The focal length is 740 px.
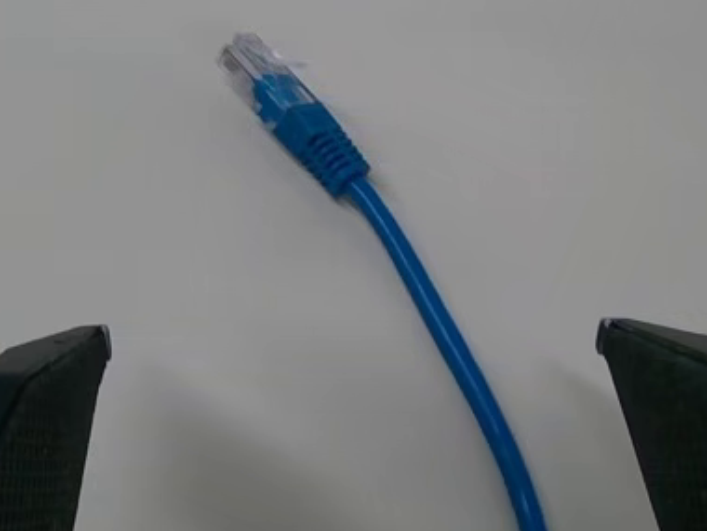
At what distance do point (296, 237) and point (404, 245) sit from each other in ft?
0.076

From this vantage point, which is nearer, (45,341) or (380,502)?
(45,341)

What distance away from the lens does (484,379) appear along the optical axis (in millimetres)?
140

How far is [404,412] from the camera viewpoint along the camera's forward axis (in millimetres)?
138

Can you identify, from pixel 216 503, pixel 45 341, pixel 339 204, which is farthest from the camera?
pixel 339 204

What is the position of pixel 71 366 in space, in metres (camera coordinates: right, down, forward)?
(-0.033, 0.012, 0.084)

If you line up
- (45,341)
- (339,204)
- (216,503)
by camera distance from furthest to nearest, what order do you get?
(339,204) > (216,503) > (45,341)

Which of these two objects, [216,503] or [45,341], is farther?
[216,503]

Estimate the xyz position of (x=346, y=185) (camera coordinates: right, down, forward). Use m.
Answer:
(-0.002, -0.018, 0.163)

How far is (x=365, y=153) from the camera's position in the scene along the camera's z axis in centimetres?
17.2

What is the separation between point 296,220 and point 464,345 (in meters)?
0.045

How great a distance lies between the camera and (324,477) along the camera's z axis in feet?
0.423

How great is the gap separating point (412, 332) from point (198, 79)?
0.265 ft

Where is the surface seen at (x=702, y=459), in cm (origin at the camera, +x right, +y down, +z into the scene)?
(3.7, 2.1, 8.1)

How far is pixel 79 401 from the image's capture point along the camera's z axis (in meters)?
0.088

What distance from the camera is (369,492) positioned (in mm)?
129

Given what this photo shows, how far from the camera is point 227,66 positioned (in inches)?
6.99

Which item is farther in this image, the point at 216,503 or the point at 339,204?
the point at 339,204

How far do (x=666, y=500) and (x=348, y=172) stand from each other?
0.094 m

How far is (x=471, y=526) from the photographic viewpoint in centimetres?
12.9

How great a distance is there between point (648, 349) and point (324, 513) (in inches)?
2.40

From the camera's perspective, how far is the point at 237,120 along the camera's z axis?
0.563 ft

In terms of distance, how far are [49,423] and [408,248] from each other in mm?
93
